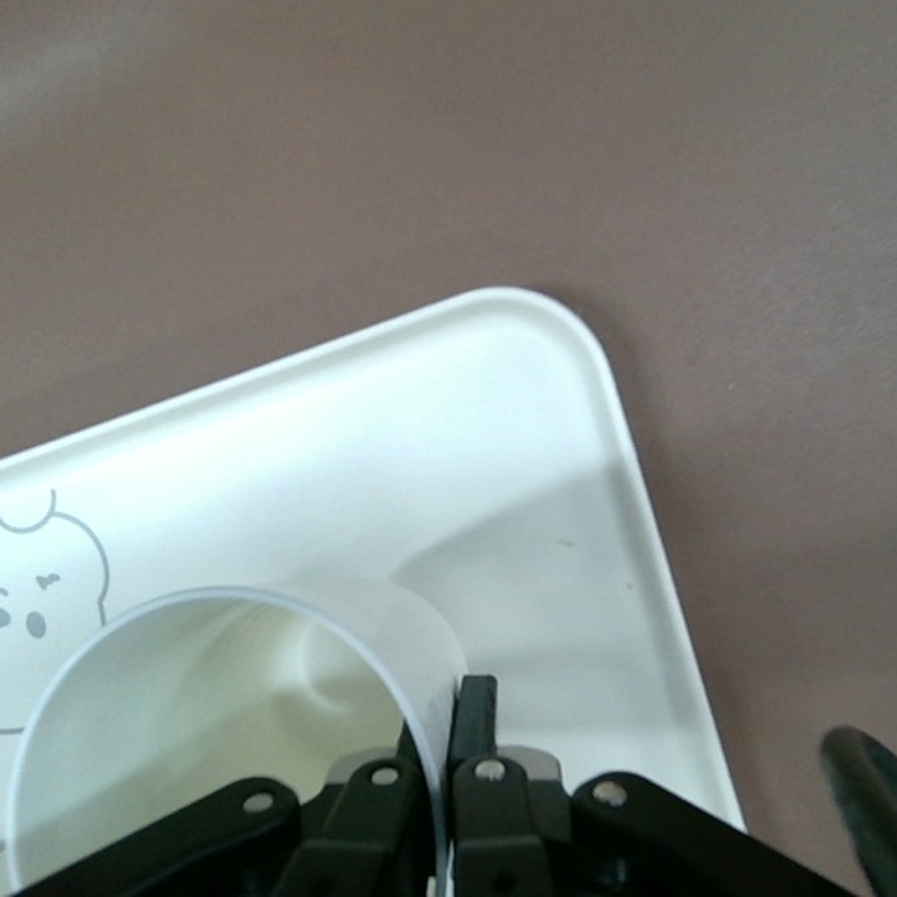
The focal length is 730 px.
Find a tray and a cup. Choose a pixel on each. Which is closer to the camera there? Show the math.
Tray: pixel (441, 453), depth ≈ 22.3 cm
Cup: pixel (212, 686), depth ≈ 16.1 cm
Compare the depths: 16.1 < 22.3
Closer to the camera: cup
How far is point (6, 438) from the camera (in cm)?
26.1
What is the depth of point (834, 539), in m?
0.201
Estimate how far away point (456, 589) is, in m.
0.224
